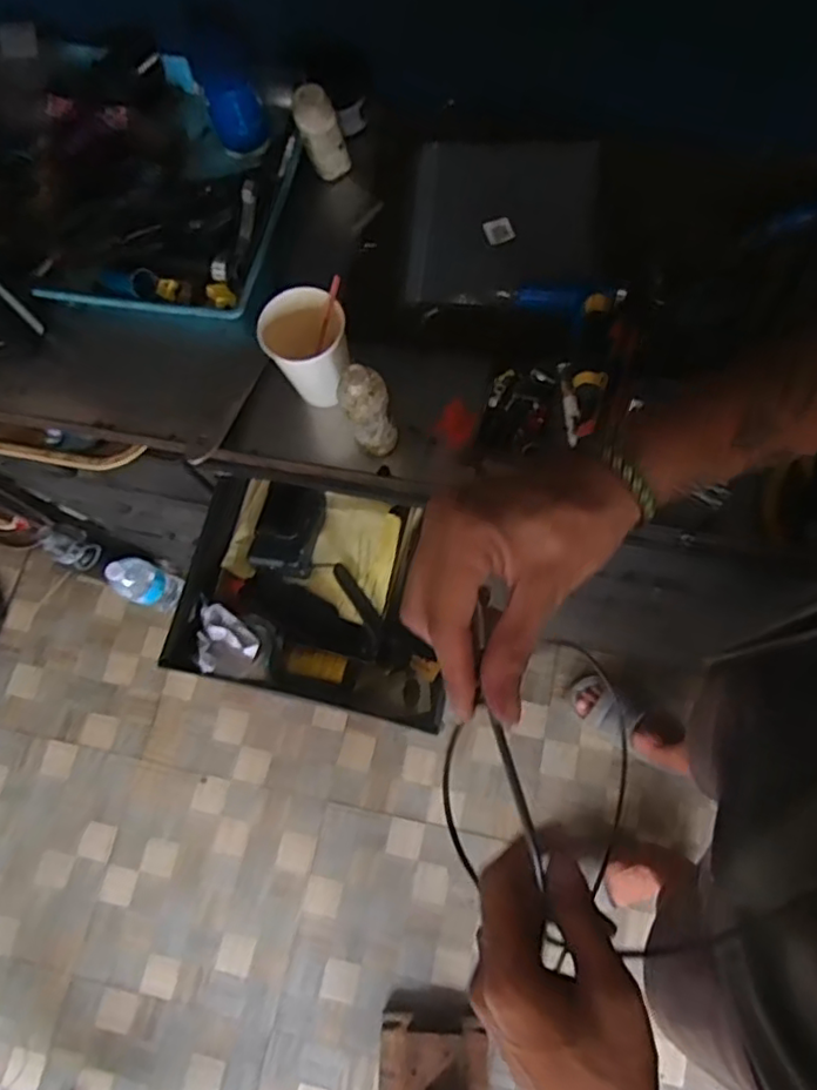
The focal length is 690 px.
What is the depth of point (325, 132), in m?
0.652
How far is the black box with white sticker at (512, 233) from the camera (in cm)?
68.4
